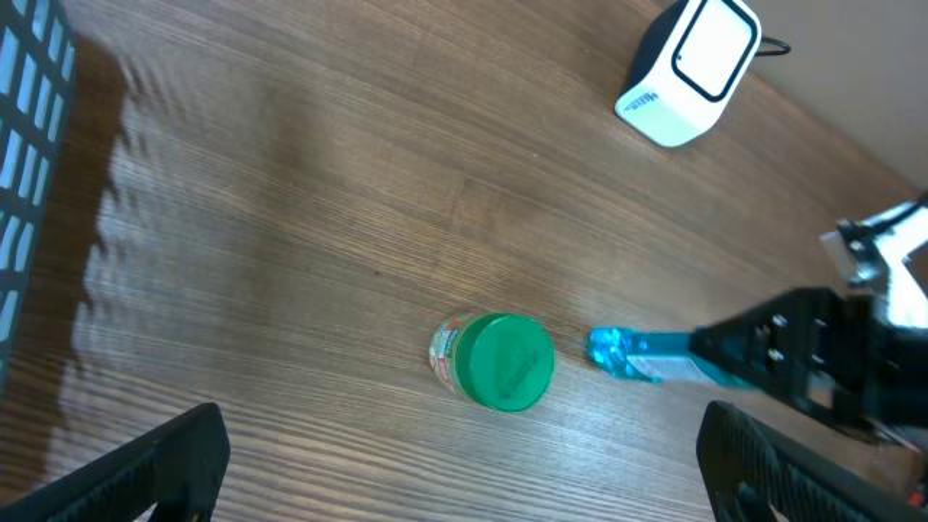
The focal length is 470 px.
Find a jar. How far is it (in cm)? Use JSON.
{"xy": [490, 350], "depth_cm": 31.0}
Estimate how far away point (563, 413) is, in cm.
42.4
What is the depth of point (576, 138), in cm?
45.7
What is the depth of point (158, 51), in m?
0.325
